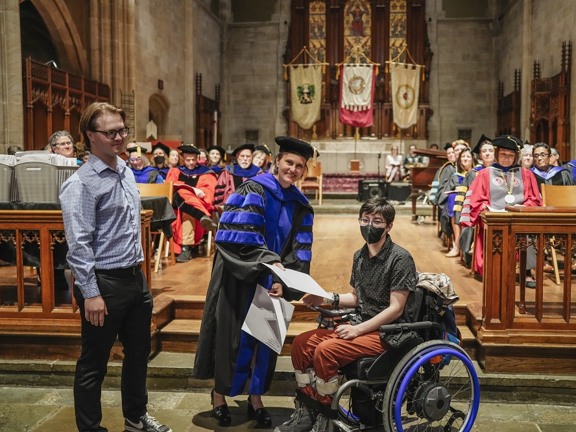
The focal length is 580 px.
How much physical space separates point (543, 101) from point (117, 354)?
11.8 metres

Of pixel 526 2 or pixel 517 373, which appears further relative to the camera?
pixel 526 2

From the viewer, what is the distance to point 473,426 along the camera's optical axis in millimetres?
3159

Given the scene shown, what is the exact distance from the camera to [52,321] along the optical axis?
397 cm

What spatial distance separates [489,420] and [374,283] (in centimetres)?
121

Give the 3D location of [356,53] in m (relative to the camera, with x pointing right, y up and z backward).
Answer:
(2.17, 5.16, -18.37)

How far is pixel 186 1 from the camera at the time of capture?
616 inches

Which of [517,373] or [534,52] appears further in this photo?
[534,52]

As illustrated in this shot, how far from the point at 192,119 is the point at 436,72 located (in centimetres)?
793

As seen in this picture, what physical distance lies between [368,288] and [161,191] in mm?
3861

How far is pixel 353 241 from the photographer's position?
8184mm

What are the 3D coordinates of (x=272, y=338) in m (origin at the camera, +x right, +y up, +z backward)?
(-0.08, -0.61, -2.89)

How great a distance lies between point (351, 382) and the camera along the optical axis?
8.37 ft

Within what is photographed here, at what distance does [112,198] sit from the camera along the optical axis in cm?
259

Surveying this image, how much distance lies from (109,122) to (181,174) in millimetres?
4960

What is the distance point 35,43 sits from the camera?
1354 cm

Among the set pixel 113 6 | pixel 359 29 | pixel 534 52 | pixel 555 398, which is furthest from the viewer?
pixel 359 29

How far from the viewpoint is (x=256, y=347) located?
10.1 feet

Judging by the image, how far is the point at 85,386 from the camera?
104 inches

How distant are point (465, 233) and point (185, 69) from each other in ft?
39.0

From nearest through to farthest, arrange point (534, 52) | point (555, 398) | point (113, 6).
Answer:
point (555, 398) → point (113, 6) → point (534, 52)

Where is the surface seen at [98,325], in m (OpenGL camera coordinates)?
(-0.85, -0.49, -2.59)

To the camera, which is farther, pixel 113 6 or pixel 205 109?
pixel 205 109
